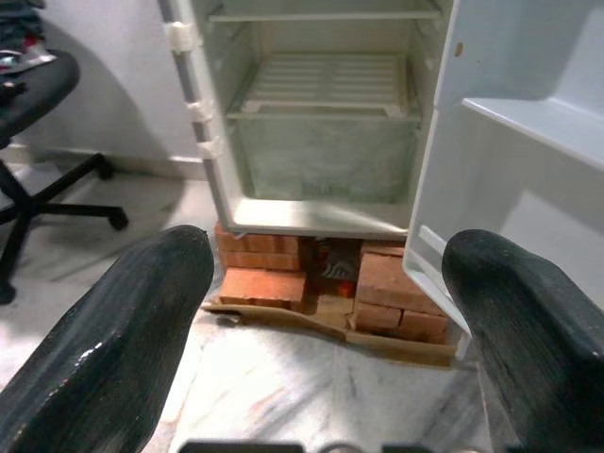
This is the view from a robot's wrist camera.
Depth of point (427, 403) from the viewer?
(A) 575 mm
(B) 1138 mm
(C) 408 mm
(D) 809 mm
D
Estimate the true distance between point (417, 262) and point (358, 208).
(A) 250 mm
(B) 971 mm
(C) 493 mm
A
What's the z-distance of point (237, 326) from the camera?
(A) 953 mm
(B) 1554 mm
A
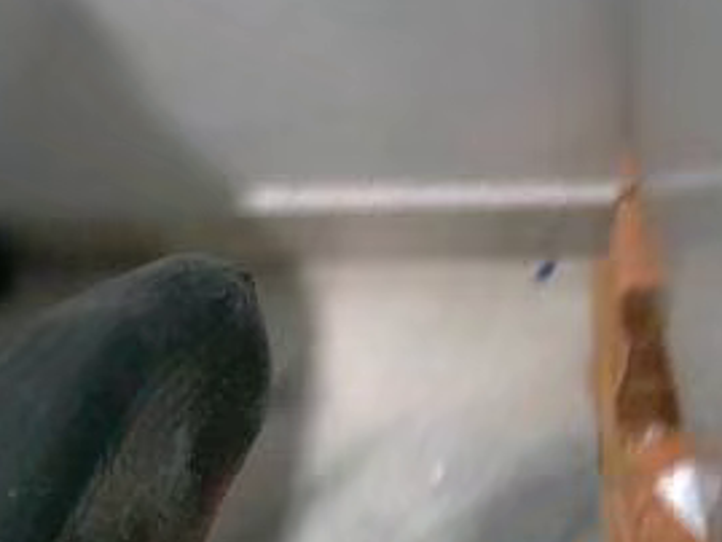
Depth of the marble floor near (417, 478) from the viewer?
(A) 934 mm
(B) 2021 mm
A
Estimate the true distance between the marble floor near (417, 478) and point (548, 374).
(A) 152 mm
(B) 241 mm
A
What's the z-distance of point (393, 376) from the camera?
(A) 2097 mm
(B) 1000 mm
B
